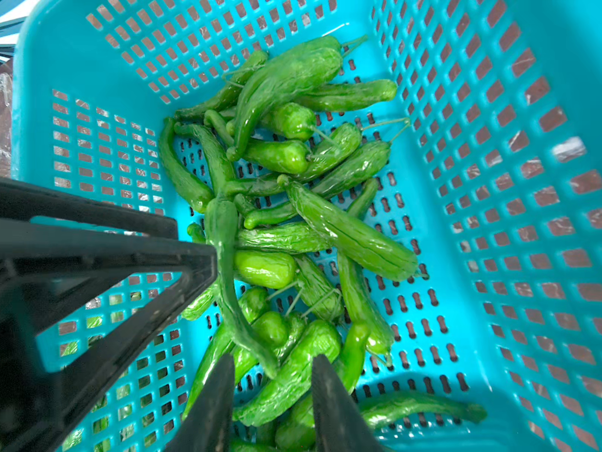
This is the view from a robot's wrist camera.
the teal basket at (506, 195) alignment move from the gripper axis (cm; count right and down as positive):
(11, -5)
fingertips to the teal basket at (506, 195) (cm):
12
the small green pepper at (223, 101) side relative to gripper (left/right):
left
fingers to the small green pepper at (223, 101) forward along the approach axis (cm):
18
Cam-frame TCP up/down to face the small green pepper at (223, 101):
up
